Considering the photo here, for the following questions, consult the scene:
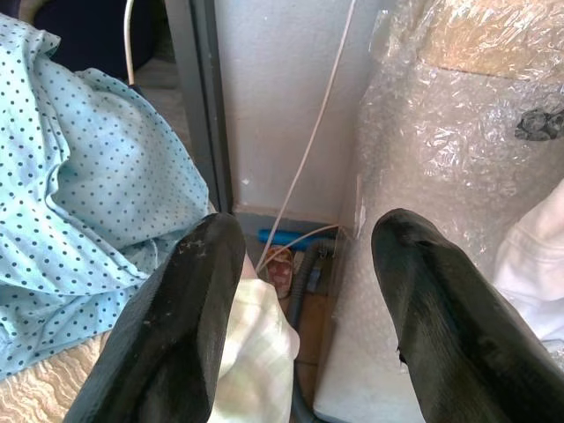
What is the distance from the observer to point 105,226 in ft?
0.652

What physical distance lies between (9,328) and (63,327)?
0.031 metres

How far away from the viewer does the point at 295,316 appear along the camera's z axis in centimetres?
89.0

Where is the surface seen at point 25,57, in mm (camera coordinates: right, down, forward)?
(-138, -81, 189)

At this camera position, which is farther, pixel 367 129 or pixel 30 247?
pixel 367 129

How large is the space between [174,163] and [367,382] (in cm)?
40.4

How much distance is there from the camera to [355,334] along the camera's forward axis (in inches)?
15.14

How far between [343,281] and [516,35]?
0.255 metres

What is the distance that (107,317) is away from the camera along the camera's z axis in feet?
0.699

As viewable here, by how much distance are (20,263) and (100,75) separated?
0.436ft

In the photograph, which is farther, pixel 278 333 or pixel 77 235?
pixel 278 333

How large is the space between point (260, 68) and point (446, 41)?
606mm

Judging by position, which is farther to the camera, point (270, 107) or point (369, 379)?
point (270, 107)

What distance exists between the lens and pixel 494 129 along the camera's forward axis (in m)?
0.202

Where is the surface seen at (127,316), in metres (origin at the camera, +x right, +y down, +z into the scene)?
(-0.029, 0.019, 0.064)

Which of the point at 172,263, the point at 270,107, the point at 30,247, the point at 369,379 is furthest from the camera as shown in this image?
the point at 270,107

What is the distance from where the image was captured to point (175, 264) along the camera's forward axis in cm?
7.1

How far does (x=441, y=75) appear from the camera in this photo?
19.6 centimetres

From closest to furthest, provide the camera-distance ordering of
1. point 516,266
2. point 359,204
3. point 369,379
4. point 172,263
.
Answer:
point 172,263
point 516,266
point 359,204
point 369,379

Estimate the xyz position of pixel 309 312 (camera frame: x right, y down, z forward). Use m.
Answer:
(0.063, 0.262, 0.916)

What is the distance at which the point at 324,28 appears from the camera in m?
0.657

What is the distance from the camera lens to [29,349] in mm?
185

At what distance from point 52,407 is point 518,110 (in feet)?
0.966
